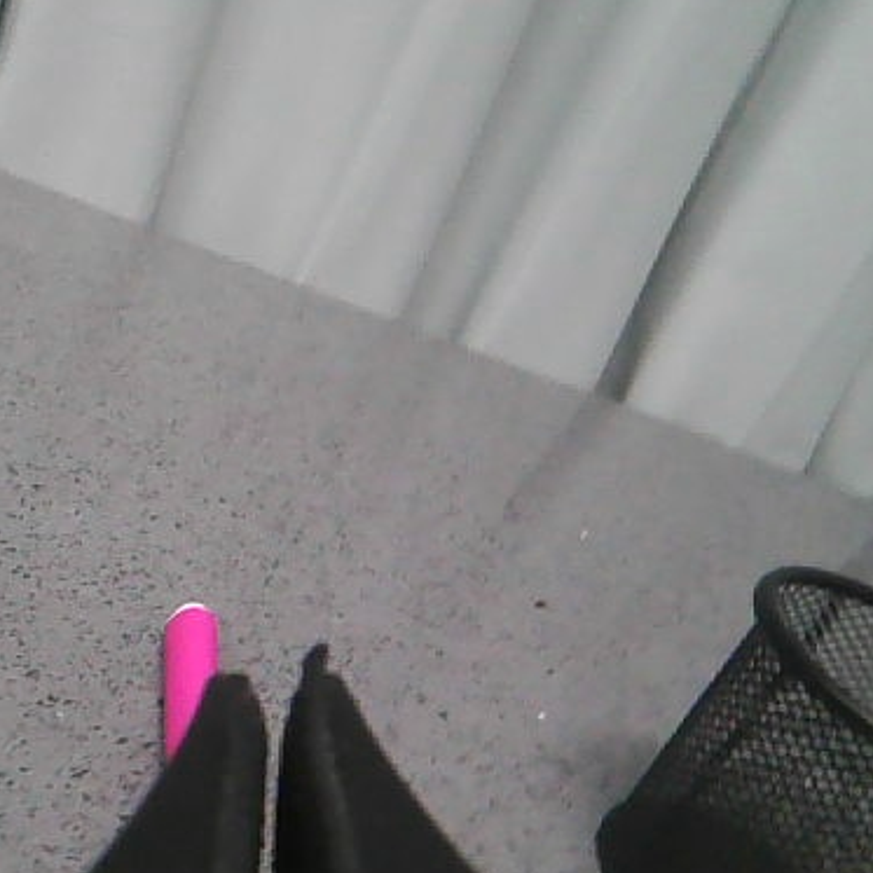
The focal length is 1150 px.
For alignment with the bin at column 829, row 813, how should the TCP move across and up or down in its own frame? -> 13.6 centimeters right and 11.5 centimeters down.
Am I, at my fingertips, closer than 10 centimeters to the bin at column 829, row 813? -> No.
